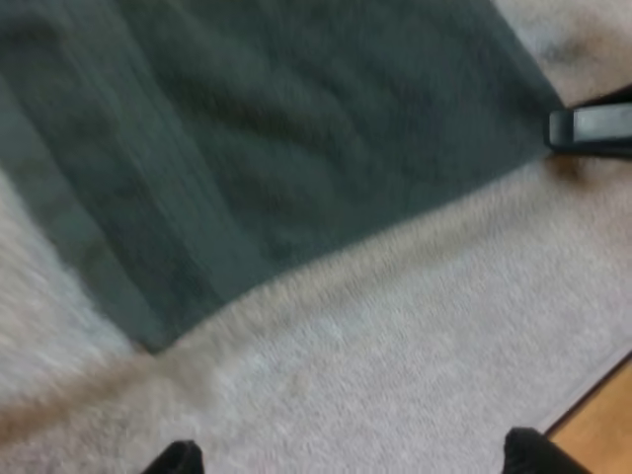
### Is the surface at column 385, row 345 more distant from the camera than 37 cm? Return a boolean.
False

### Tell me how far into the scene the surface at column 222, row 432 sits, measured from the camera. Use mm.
Maybe 247 mm.

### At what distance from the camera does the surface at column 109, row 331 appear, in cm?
Roughly 23.1 cm.

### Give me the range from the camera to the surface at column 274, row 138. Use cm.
27.3 cm from the camera.

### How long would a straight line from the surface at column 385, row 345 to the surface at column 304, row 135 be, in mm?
108 mm or so.

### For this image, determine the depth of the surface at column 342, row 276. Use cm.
28.4 cm.

